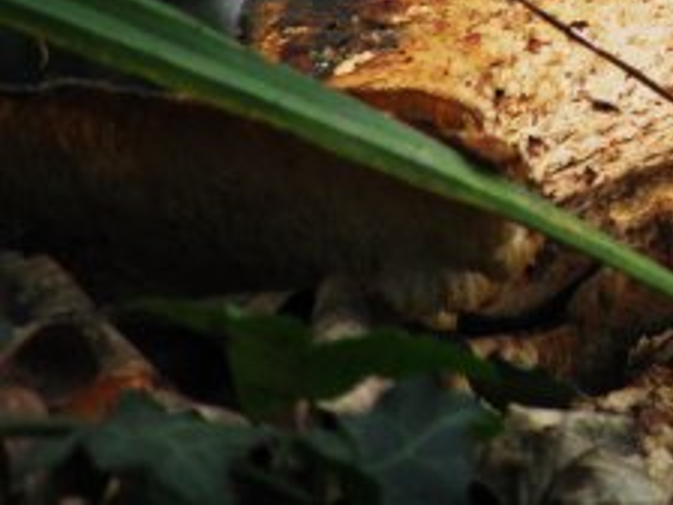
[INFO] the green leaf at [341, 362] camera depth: 48 centimeters.
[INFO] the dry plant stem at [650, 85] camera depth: 49 centimeters.
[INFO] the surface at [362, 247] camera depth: 53 centimeters.
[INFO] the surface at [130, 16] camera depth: 49 centimeters.
